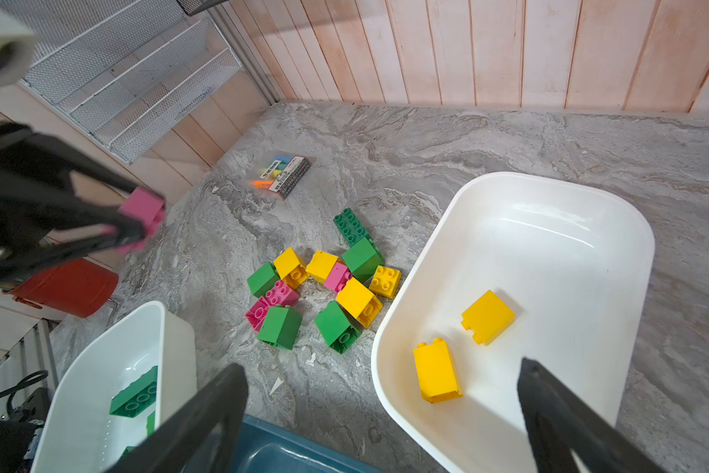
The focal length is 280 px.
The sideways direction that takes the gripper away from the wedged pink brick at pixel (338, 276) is right.
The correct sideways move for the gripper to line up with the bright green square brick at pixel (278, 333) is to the left.
